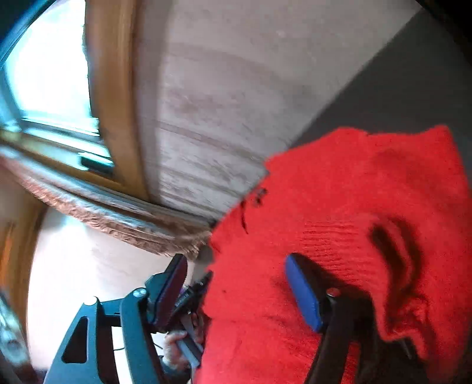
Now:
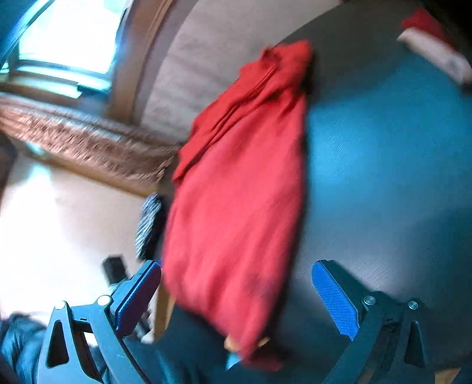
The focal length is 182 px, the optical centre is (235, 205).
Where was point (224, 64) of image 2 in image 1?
[250, 132]
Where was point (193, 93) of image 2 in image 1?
[217, 173]
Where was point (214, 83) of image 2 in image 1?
[243, 160]
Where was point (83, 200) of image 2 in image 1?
[121, 255]
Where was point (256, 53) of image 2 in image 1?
[300, 109]
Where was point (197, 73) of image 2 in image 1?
[214, 148]
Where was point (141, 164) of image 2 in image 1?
[172, 243]
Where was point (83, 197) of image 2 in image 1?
[121, 252]
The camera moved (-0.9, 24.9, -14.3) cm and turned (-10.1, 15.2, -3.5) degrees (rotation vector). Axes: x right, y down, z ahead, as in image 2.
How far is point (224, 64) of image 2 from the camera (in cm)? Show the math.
In image 1: (250, 132)
Lens distortion: too large to triangulate
Depth by eye ≈ 44.3 cm
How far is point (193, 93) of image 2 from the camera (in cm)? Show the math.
In image 1: (217, 173)
Lens distortion: too large to triangulate
Depth by eye ≈ 57.8 cm
